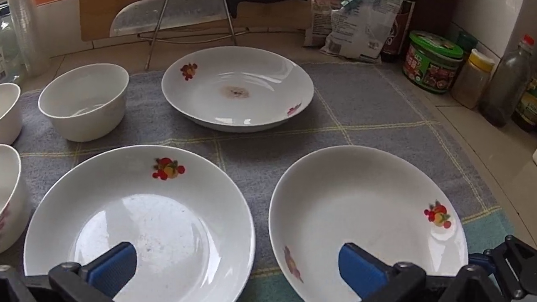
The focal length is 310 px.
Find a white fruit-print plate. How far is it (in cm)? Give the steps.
Pixel: (226, 88)
Endpoints: (162, 89), (313, 89)
Size in pixels = 313 - 162 = 151 px
Real size ≈ 17.6 cm
Distance from the camera = focal length · real size / size in pixels = 310 · 17.6 / 151 = 36.1 cm
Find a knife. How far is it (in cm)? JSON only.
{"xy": [194, 7], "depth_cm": 38.9}
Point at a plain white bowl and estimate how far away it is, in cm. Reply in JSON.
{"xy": [83, 103], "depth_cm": 34.0}
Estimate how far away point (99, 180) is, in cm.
25.3
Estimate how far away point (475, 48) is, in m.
0.40
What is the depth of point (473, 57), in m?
0.38
